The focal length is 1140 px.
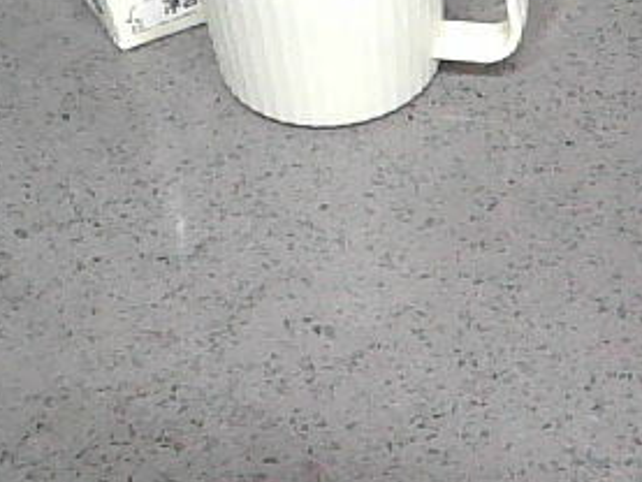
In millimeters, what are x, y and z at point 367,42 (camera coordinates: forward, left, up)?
(358, -15, 61)

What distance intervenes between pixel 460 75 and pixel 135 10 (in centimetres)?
11.2

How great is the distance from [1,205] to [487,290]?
0.499 feet

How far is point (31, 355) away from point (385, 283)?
0.10 m

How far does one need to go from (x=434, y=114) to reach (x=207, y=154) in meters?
0.07

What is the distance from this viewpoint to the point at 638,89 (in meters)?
0.38

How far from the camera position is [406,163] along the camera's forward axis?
1.194 ft

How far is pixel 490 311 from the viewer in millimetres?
318

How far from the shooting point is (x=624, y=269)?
324 millimetres

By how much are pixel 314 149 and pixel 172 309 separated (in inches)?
2.97

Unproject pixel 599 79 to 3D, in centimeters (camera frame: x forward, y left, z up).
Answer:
(38.4, -9.4, 5.5)

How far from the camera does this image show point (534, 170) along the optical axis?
356mm

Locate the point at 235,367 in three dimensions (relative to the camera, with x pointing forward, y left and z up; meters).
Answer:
(0.313, 0.023, -0.034)

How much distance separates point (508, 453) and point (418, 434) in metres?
0.02

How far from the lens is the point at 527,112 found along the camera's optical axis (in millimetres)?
376

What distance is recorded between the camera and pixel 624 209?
13.41 inches

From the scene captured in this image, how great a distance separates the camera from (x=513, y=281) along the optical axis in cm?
32.5

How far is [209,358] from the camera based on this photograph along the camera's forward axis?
12.45 inches

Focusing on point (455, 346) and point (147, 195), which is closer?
point (455, 346)
